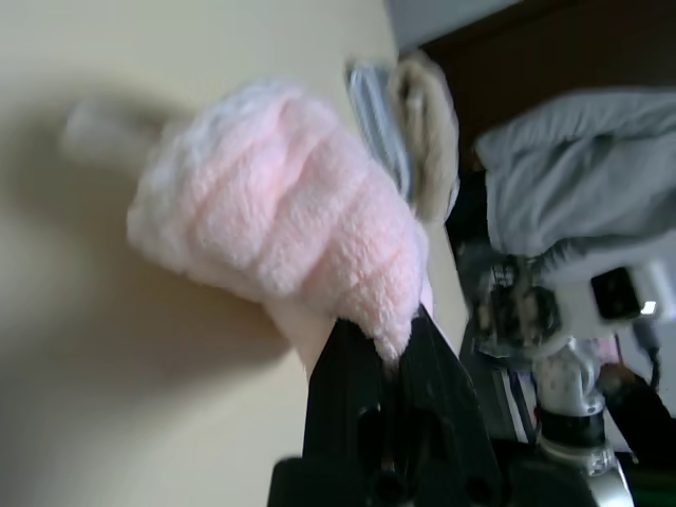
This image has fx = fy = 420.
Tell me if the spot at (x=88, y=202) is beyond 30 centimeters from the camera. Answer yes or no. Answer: No
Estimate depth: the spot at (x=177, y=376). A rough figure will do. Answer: About 16 centimeters from the camera.
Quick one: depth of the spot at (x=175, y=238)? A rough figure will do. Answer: 9 centimeters.
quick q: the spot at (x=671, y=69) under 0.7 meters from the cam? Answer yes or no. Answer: No
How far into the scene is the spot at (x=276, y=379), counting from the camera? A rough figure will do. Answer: Roughly 22 centimeters from the viewpoint.
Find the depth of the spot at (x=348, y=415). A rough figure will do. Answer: About 7 centimeters.
